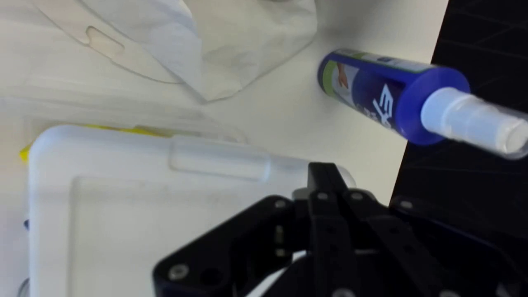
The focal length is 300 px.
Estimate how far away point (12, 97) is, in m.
0.253
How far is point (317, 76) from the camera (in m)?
0.303
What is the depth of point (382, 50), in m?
0.308
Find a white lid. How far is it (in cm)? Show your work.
Position in the image: (470, 121)
Opposite edges: (470, 143), (485, 101)
Size in pixels = √((485 - 470)² + (143 - 101)²) = 45 px
Real size ≈ 2.4 cm
Distance from the camera = focal length × real size / size in pixels = 300 × 2.4 / 45 = 16.0 cm
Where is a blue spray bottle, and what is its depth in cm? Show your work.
Position in the image: (409, 94)
Opposite edges: (417, 144), (431, 65)
Size in pixels = √((431 - 417)² + (144 - 65)²) = 80 px
Real size ≈ 5.0 cm
Distance from the camera = focal length × real size / size in pixels = 300 × 5.0 / 80 = 18.8 cm
